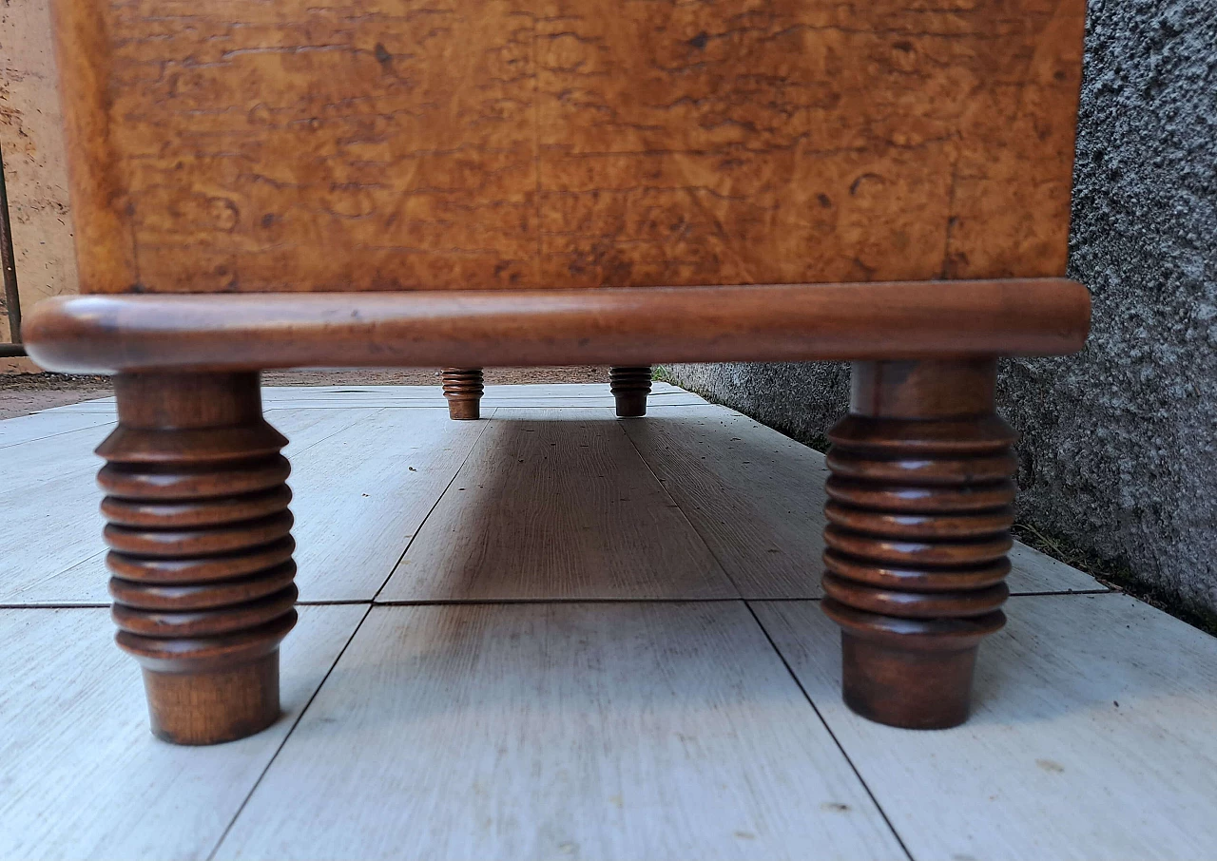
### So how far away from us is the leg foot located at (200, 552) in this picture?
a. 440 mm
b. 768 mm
a.

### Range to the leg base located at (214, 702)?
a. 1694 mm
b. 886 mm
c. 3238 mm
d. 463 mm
d.

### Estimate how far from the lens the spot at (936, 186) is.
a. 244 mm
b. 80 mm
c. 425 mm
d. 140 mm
c.

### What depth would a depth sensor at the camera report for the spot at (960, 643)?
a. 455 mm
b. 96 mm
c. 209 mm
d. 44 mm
a.

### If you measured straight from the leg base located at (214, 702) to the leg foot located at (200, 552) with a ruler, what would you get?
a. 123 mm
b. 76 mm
b.

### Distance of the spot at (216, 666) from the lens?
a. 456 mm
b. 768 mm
a.

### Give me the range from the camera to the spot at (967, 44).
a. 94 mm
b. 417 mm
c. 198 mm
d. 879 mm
b.

